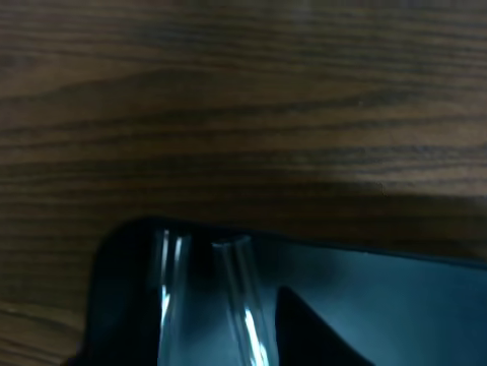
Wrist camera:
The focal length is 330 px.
Q1. Is the black tray at (406, 304) to your left, gripper-wise?
A1. Nope

Q2. How far must I push the gripper forward so the fingertips line up with the black tray at (406, 304)? [centimeters]
A2. Approximately 4.4 centimetres.

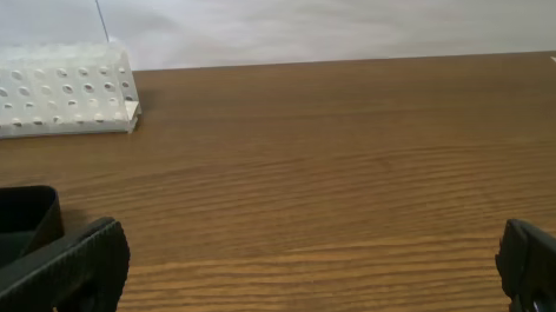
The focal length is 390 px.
Q3. Is the perforated block to your left, gripper-wise?
A3. Yep

Q4. How far must I push the gripper forward so the fingertips line up with the perforated block? [centimeters]
A4. Approximately 30.3 centimetres.

